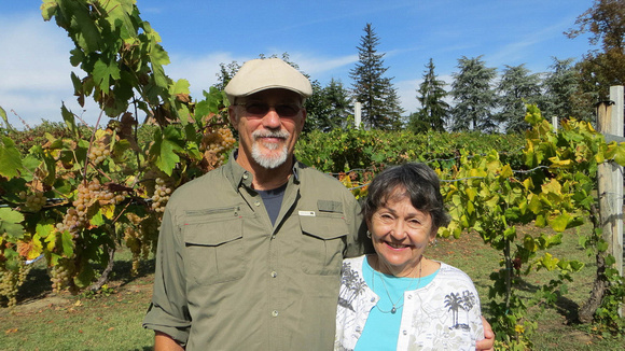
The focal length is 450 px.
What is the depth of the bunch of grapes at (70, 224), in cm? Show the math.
Opposite edges: (77, 208), (61, 232)
True size ≈ 13.0 cm
Size in the image = sqrt((77 - 61)^2 + (232 - 208)^2) = 29 px
Depth = focal length * true size / size in the image = 450 * 13.0 / 29 = 201.7 cm
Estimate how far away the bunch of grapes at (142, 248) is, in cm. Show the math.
Opposite edges: (144, 216), (134, 275)
True size ≈ 33.3 cm
Size in the image = sqrt((144 - 134)^2 + (275 - 216)^2) = 60 px
Depth = focal length * true size / size in the image = 450 * 33.3 / 60 = 249.7 cm
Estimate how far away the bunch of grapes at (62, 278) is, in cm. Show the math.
Opposite edges: (60, 259), (60, 291)
True size ≈ 15.8 cm
Size in the image = 291 - 259 = 32 px
Depth = focal length * true size / size in the image = 450 * 15.8 / 32 = 222.2 cm
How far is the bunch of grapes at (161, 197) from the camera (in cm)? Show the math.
Opposite edges: (165, 179), (158, 212)
True size ≈ 15.6 cm
Size in the image = sqrt((165 - 158)^2 + (212 - 179)^2) = 34 px
Depth = focal length * true size / size in the image = 450 * 15.6 / 34 = 206.5 cm
